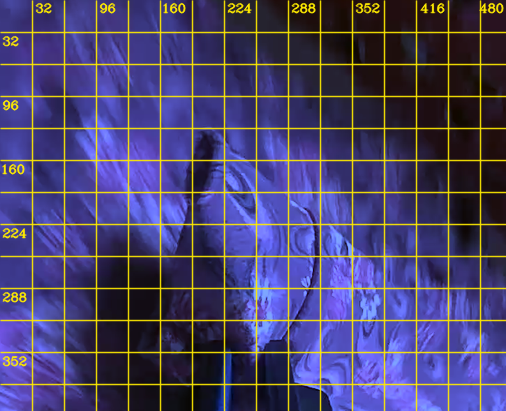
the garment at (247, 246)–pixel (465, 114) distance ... 0.327 meters
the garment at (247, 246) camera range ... 0.125 meters
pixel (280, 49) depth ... 0.255 meters
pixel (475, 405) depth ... 0.243 meters
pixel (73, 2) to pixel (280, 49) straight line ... 0.126 meters
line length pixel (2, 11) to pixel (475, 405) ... 0.369 meters
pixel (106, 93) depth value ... 0.181 meters
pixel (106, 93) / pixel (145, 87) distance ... 0.019 meters
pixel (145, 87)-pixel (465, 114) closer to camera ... pixel (145, 87)
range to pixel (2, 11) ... 0.174 meters
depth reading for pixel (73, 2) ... 0.188 meters
